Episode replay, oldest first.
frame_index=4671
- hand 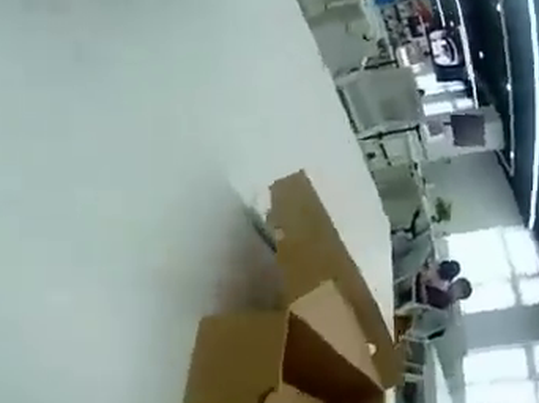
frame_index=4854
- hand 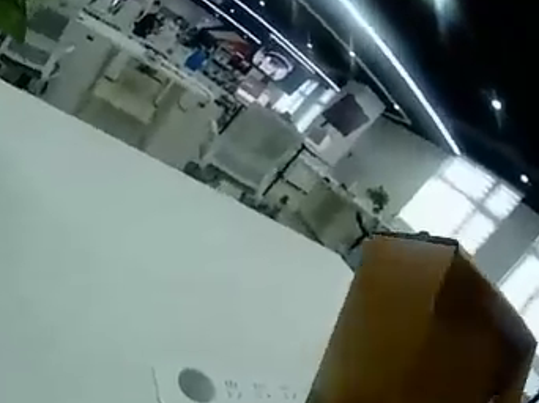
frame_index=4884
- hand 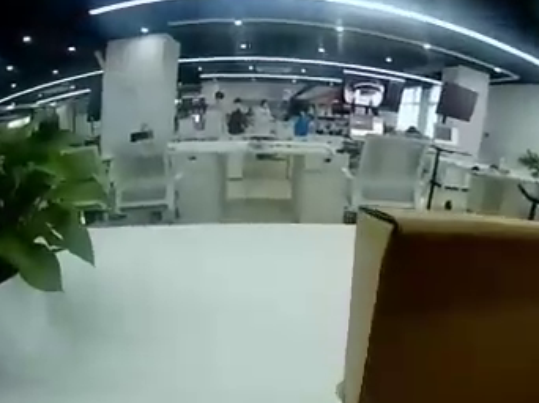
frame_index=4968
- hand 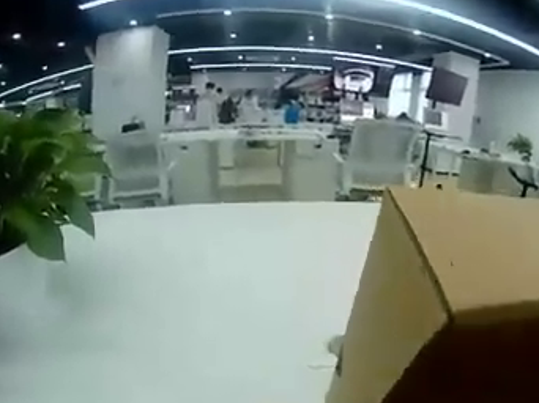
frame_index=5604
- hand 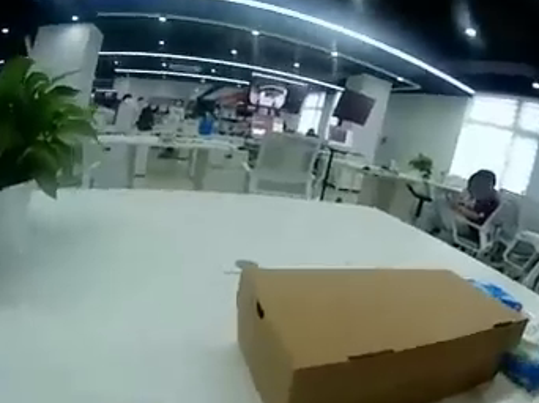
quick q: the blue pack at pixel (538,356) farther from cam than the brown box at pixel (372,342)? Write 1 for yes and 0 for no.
1
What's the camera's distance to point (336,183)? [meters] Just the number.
4.48
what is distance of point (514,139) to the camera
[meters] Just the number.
4.12
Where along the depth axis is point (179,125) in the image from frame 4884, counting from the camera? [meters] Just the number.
5.27
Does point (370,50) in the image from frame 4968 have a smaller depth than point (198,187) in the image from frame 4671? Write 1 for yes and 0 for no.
0
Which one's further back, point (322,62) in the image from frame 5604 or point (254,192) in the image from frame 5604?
point (322,62) in the image from frame 5604
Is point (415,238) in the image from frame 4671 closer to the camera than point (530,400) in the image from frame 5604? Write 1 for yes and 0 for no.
0
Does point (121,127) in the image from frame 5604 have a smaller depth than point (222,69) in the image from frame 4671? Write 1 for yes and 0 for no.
0
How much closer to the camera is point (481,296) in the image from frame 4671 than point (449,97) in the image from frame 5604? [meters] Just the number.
1.20
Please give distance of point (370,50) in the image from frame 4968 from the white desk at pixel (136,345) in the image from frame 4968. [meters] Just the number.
6.42
